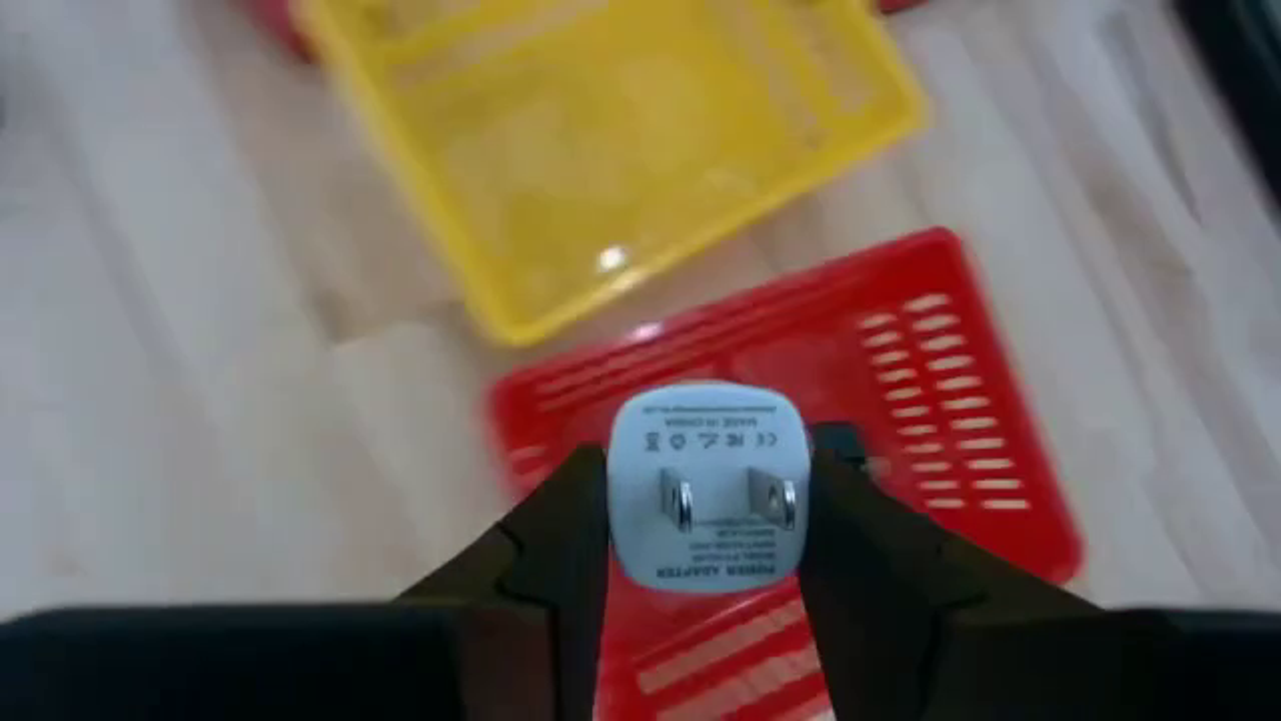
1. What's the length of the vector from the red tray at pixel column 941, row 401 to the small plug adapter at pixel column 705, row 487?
About 16 cm.
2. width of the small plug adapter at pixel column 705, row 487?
About 3 cm.
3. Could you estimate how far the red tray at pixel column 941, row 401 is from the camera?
About 22 cm.
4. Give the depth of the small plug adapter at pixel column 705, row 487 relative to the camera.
About 9 cm.
